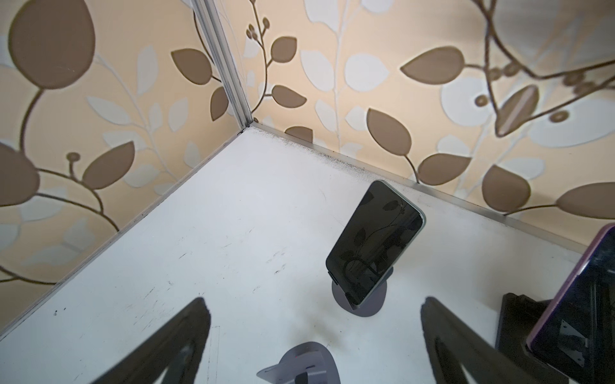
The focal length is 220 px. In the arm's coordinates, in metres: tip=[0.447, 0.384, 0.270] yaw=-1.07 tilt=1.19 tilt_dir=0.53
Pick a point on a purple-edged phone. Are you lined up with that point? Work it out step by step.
Purple-edged phone: pixel (571, 339)
Spot straight below the gripper: (327, 363)
Offset right in the picture ≈ 0.240 m
Offset up in the picture ≈ 0.007 m
Picture right, in the arm's axes = (cos(yaw), sin(yaw)) = (cos(-1.07), sin(-1.07)) = (0.480, -0.877)
Picture up, in the arm's axes = (-sin(yaw), cos(yaw)) = (0.877, 0.480)
Move = offset right * picture right + offset up * picture up = 0.240 * (0.480, -0.877) + 0.007 * (0.877, 0.480) = (0.121, -0.207) m
New position = tip + move = (0.447, 0.384) + (0.121, -0.207) = (0.568, 0.177) m
Length of the move = sqrt(0.121^2 + (-0.207)^2) = 0.240 m
Lined up (within 0.02 m)? 0.240 >= 0.02, so no
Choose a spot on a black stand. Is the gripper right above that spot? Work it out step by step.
Black stand: pixel (522, 311)
Spot straight below the gripper: (327, 363)
Offset right in the picture ≈ 0.270 m
Offset up in the picture ≈ 0.048 m
Picture right, in the arm's axes = (cos(yaw), sin(yaw)) = (cos(-1.07), sin(-1.07)) = (0.480, -0.877)
Picture up, in the arm's axes = (-sin(yaw), cos(yaw)) = (0.877, 0.480)
Move = offset right * picture right + offset up * picture up = 0.270 * (0.480, -0.877) + 0.048 * (0.877, 0.480) = (0.172, -0.214) m
New position = tip + move = (0.447, 0.384) + (0.172, -0.214) = (0.619, 0.170) m
Length of the move = sqrt(0.172^2 + (-0.214)^2) = 0.275 m
Lined up (within 0.02 m)? 0.275 >= 0.02, so no
